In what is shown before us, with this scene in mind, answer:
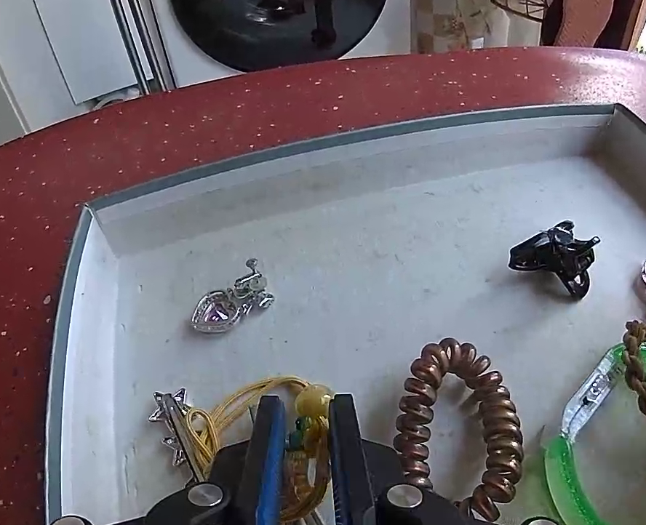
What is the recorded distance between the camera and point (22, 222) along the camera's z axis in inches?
9.42

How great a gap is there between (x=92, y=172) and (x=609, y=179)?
1.030 feet

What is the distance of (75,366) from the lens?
5.37 inches

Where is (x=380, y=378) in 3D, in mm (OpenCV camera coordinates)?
(20, 39, 149)

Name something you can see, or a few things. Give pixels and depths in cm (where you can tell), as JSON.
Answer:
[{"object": "silver heart pendant", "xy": [227, 306], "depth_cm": 17.0}, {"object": "copper coil hair tie", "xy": [456, 430]}, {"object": "shallow grey tray", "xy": [100, 306], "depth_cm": 16.8}, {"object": "spiky silver clip", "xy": [172, 422], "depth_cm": 13.6}]

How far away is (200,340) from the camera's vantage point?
166 millimetres

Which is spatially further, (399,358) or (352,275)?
(352,275)

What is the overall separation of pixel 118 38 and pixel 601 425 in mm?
1116

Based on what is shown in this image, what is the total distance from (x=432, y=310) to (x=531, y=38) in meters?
0.855

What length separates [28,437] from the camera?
14.4 centimetres

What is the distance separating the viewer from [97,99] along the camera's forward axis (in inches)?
39.19

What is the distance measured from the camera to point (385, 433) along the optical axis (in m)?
0.136

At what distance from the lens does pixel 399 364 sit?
0.499 ft

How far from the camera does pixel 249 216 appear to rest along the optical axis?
0.203m

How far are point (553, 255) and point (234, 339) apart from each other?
0.419 feet

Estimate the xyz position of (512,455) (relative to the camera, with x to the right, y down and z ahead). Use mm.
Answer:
(54, 53, 110)

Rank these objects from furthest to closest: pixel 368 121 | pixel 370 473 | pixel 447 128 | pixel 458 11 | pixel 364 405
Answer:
pixel 458 11, pixel 368 121, pixel 447 128, pixel 364 405, pixel 370 473

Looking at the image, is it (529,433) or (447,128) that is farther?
(447,128)
